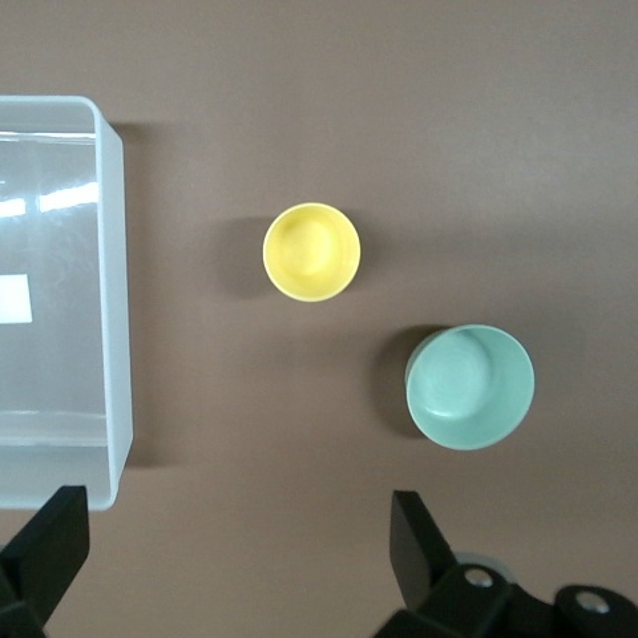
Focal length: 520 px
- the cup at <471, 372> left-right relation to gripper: Right.
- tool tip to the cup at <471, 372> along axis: 13.9 in.
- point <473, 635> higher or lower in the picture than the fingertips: Lower.
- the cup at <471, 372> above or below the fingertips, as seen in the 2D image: Above.
